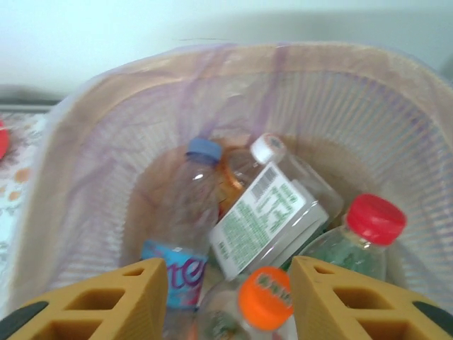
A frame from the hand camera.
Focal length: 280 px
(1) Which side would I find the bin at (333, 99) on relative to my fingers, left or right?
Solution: right
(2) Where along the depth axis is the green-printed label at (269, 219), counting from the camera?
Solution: approx. 21.4 cm
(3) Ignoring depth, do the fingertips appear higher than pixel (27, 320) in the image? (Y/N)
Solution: Y
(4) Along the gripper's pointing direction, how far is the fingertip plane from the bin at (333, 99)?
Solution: approx. 14.2 cm
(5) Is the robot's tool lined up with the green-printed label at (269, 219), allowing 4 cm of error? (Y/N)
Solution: N
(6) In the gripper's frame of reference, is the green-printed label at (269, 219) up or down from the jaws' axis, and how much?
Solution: 5.7 cm down
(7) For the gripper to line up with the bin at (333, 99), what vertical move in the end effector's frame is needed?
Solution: 2.7 cm up
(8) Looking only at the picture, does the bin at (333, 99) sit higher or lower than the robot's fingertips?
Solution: higher
